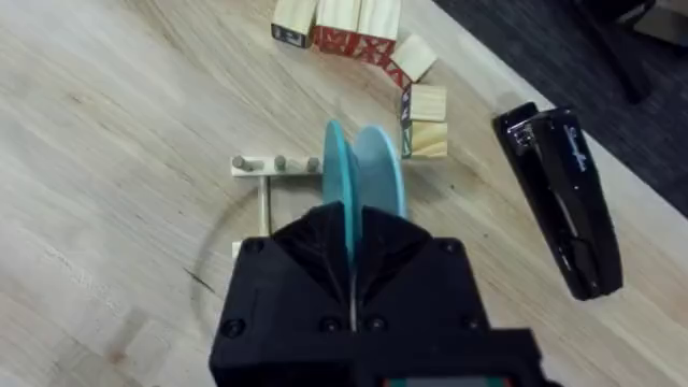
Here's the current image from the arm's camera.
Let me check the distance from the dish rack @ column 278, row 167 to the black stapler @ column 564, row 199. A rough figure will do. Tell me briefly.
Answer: Around 234 millimeters, point to point.
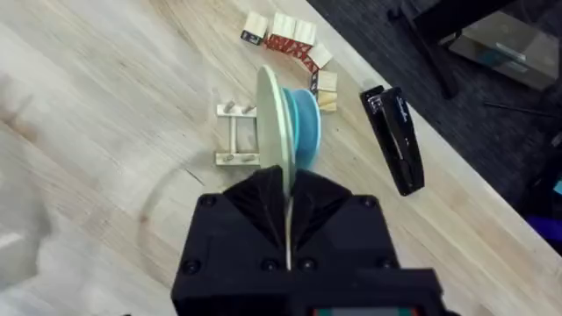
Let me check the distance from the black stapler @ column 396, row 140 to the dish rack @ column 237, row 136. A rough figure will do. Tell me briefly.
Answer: Around 242 millimeters, point to point.
